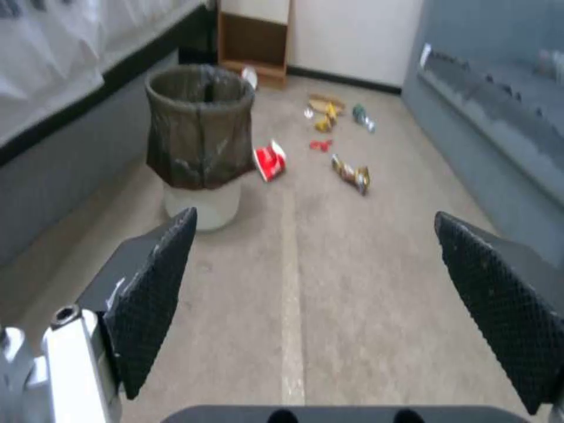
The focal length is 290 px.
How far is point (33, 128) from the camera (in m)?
0.52
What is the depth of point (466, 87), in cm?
115.3
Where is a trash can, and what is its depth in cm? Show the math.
Position in the image: (200, 145)
Endpoints: (147, 147), (251, 147)
Size in pixels = 251 - 147 = 104 px
Actual size ~ 24.0 cm
Distance from the camera = focal length * actual size / size in pixels = 290 * 24.0 / 104 = 66.9 cm
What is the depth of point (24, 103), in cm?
45.5
